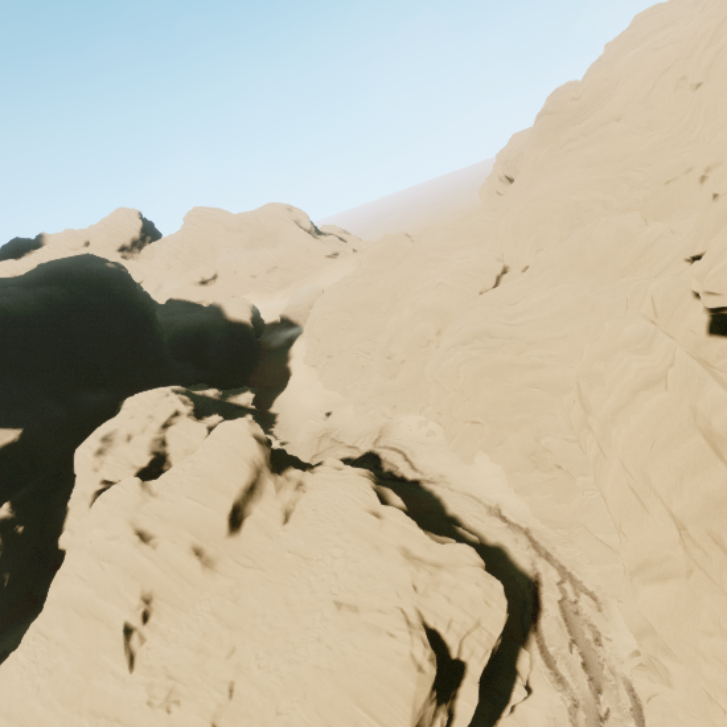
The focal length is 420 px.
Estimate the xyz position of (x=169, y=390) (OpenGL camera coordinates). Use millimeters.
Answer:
(-21023, -2879, -45186)

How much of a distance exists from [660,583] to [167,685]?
18.0 m

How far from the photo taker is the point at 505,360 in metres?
31.5

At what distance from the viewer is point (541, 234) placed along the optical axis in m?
37.4

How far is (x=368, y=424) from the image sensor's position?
151 ft

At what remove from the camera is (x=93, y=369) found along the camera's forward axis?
167 ft

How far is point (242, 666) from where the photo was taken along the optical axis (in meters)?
17.8

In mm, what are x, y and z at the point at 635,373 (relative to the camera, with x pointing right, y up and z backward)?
(7071, -238, -11324)

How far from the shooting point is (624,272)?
28.5 metres

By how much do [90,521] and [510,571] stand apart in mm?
25459

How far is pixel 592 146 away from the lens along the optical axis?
123 ft

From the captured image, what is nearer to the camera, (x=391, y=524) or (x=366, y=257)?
(x=391, y=524)

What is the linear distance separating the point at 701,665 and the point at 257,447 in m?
23.8

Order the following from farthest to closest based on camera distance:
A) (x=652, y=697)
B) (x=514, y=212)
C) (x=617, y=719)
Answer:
(x=514, y=212) → (x=617, y=719) → (x=652, y=697)

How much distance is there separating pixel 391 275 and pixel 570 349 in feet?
81.4

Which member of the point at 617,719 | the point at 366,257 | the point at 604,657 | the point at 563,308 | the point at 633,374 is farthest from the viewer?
the point at 366,257

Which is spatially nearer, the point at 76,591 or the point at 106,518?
the point at 76,591

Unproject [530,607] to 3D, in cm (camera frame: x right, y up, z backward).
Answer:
(899, -1314, -2370)

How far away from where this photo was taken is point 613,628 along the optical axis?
21518mm

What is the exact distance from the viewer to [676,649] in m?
10.9

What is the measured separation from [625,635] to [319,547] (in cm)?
1538

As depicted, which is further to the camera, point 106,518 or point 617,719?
point 106,518

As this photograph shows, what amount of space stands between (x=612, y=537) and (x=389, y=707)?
45.3ft
